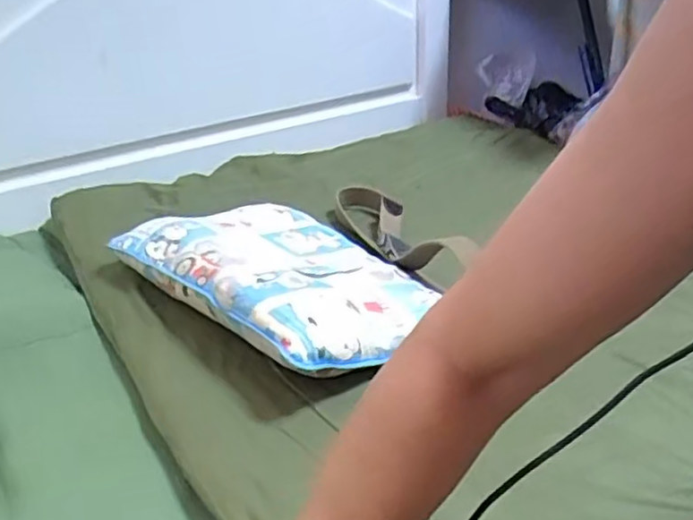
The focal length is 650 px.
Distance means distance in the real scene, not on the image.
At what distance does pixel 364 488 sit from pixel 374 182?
869mm

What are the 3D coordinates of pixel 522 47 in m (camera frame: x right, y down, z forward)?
(0.406, -0.490, 1.516)

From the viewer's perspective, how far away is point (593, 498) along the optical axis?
0.525m

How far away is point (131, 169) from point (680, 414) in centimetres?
107.8

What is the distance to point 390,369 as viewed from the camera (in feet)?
1.283

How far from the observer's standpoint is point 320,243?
33.78 inches

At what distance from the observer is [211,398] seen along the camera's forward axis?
63.9cm

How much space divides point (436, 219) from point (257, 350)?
55.0cm

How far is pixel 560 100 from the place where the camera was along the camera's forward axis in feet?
4.732

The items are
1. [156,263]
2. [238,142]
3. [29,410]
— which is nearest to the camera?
[29,410]

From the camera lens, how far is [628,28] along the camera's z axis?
210.8cm

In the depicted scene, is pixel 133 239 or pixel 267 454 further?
pixel 133 239

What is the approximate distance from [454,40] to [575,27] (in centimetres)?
26.8

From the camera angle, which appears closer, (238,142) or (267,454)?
(267,454)

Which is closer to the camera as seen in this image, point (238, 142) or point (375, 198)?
point (375, 198)

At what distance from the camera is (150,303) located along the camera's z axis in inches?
31.87

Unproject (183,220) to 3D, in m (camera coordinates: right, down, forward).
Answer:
(-0.219, -0.053, 0.866)

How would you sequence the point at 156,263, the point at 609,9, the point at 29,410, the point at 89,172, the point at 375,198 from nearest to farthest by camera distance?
the point at 29,410 → the point at 156,263 → the point at 375,198 → the point at 89,172 → the point at 609,9

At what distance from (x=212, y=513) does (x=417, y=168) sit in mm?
828

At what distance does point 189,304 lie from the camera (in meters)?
0.757

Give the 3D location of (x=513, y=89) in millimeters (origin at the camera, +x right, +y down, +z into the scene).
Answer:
(385, -395, 1515)

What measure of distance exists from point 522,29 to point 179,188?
2.885ft

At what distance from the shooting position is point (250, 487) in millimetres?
554
